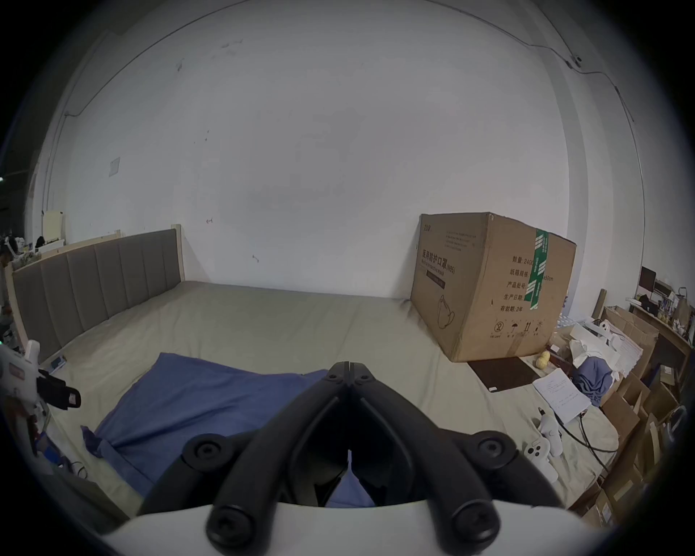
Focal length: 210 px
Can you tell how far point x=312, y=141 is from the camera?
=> 95.2 cm.
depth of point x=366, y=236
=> 110.2 cm.
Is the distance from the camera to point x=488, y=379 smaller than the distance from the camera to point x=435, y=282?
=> Yes.
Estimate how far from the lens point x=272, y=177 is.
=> 100.8 cm.
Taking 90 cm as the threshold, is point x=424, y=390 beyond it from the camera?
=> No.
